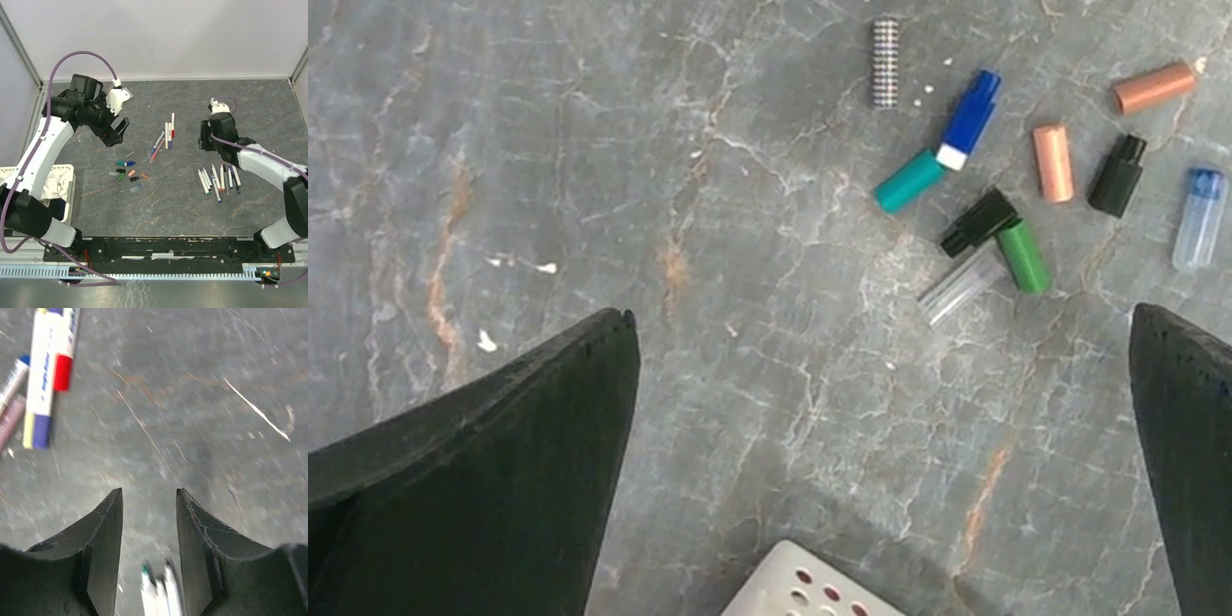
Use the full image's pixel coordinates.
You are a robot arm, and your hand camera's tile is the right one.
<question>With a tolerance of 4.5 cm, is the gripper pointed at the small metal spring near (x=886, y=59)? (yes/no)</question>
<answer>no</answer>
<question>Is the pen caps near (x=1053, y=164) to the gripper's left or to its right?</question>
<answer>right</answer>
